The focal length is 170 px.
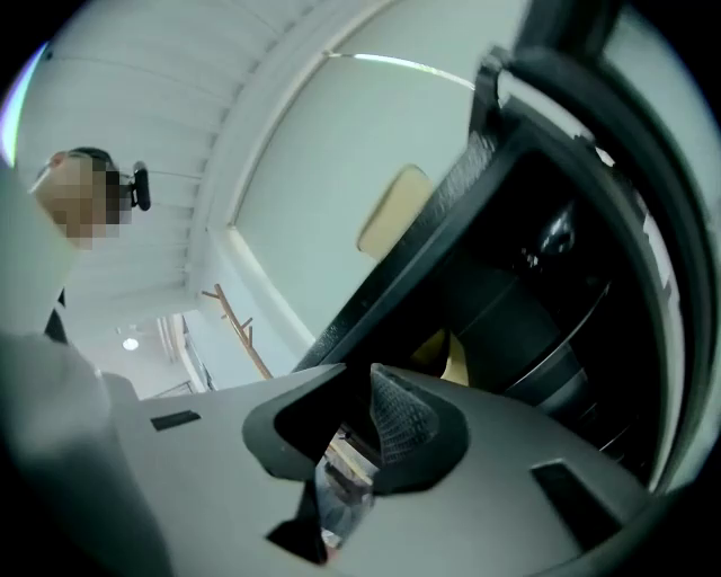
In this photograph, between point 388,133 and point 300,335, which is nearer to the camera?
point 388,133

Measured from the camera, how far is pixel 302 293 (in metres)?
1.084

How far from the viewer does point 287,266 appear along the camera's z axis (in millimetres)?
1102

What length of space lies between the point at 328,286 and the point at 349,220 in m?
0.395

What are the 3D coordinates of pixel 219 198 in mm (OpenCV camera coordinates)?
(-1249, -742, 1141)

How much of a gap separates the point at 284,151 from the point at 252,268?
89.8 cm

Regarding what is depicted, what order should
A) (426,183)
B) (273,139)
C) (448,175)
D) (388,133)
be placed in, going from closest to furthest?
(448,175) < (426,183) < (388,133) < (273,139)

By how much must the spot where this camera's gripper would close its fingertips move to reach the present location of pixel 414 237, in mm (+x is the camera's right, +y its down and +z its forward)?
(44, -86, 9)

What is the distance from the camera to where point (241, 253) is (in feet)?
3.981

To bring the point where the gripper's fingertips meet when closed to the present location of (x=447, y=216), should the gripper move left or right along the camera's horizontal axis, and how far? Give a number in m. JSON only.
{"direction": "right", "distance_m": 0.064}

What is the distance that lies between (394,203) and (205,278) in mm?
2134

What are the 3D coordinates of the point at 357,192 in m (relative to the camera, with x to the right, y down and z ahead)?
(-0.022, -0.476, 0.824)

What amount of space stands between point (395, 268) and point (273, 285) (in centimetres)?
125.9

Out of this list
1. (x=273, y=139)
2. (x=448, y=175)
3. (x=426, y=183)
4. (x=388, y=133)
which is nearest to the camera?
(x=448, y=175)

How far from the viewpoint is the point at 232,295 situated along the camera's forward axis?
46.84 inches

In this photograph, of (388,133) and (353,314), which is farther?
(388,133)

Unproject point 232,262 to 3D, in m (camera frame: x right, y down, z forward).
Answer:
(-0.980, -0.164, 1.109)

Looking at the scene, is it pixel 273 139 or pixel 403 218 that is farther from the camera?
pixel 273 139

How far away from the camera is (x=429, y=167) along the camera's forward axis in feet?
2.198

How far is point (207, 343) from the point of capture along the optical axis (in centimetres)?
175.3

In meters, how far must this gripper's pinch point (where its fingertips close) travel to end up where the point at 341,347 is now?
0.053

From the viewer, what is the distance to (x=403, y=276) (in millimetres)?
123

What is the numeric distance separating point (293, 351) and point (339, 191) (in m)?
0.966

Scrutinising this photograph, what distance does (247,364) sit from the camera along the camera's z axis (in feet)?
4.387

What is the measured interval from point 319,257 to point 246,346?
60.3cm

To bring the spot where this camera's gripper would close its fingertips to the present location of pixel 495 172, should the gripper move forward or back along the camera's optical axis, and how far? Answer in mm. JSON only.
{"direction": "back", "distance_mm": 24}

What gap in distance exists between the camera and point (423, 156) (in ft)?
2.196
